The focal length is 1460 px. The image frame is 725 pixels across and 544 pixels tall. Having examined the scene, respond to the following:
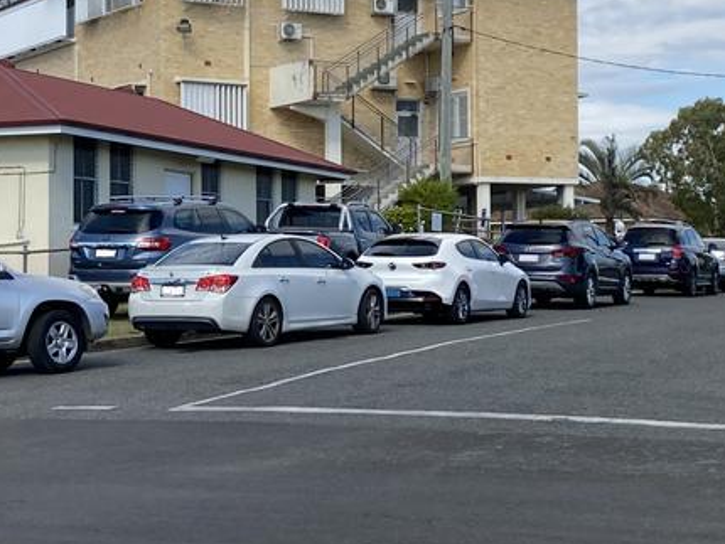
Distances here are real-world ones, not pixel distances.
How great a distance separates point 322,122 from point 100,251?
22322 mm

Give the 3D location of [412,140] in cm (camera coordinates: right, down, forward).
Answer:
(160, -423, 4706)

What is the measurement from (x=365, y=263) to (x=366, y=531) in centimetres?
1591

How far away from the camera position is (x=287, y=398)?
13.9 meters

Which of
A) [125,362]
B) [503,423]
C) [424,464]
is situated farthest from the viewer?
[125,362]

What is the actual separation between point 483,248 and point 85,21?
2369 centimetres

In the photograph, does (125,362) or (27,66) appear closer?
(125,362)

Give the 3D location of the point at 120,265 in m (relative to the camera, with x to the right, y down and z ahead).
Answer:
(-3.76, -0.10, 22.70)

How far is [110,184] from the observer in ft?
92.3

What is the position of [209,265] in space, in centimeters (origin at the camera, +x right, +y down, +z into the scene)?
(-199, -9, 1905)

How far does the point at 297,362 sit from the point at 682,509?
8684 millimetres

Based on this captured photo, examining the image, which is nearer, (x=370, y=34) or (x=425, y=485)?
(x=425, y=485)

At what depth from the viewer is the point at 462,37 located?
45684mm

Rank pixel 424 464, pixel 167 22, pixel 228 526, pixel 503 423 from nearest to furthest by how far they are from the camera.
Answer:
pixel 228 526
pixel 424 464
pixel 503 423
pixel 167 22

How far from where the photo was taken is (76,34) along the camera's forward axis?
150 ft

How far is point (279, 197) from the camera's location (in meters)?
34.9

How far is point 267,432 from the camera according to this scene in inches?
465

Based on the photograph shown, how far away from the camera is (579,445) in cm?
1122

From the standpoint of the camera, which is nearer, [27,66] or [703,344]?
[703,344]

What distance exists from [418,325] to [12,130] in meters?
8.17

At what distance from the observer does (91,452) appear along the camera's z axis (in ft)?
35.6

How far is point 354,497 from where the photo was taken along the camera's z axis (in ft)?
29.8

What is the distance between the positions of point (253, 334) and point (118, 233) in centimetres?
461
